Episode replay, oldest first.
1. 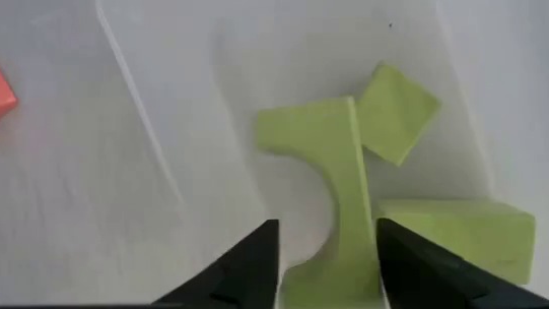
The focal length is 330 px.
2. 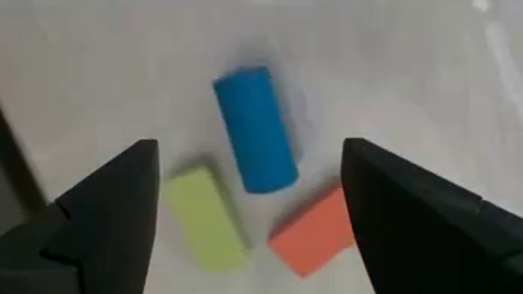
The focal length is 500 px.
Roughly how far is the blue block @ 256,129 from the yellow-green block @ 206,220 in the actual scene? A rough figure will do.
Approximately 3 in.
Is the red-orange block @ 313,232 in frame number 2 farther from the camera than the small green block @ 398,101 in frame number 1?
Yes.
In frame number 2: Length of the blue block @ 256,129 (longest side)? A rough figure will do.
Approximately 3 in.
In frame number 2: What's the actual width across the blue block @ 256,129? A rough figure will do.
Approximately 1 in.
